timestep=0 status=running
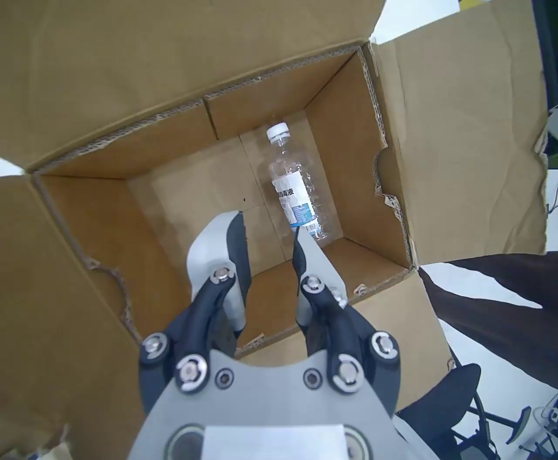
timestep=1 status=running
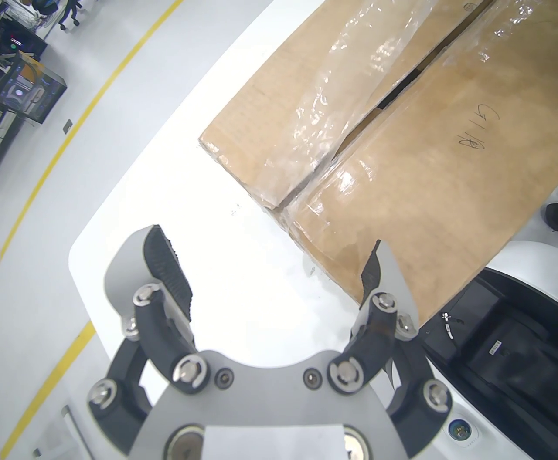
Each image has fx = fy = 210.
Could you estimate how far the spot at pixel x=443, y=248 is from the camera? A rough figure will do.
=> About 12 cm
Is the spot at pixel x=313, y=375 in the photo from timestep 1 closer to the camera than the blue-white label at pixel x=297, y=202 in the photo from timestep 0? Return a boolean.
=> True
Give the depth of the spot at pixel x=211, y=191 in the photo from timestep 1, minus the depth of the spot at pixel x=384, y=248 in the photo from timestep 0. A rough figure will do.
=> 12 cm
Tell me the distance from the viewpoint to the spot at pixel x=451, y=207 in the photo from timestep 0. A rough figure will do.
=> About 20 cm
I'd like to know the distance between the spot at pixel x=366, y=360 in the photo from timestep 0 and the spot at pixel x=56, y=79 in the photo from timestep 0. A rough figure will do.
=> About 21 cm
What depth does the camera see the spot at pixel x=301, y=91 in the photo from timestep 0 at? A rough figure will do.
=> About 23 cm
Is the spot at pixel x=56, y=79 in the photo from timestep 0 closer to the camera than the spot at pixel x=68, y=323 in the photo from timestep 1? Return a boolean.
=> True
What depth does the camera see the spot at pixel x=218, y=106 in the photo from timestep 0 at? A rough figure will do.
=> About 19 cm
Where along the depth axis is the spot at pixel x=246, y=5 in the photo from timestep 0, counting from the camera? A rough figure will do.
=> About 12 cm
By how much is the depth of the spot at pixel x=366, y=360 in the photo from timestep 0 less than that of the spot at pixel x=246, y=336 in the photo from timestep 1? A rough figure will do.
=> 26 cm
